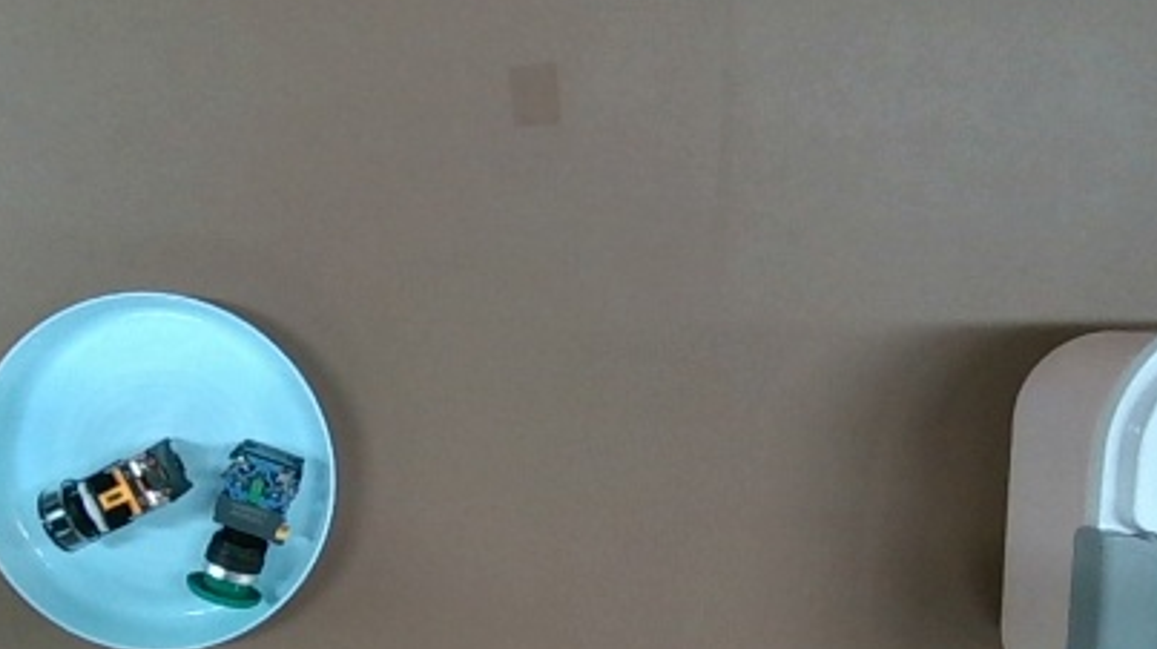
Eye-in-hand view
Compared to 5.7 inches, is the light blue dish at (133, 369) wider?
Yes.
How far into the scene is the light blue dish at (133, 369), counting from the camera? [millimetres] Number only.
567
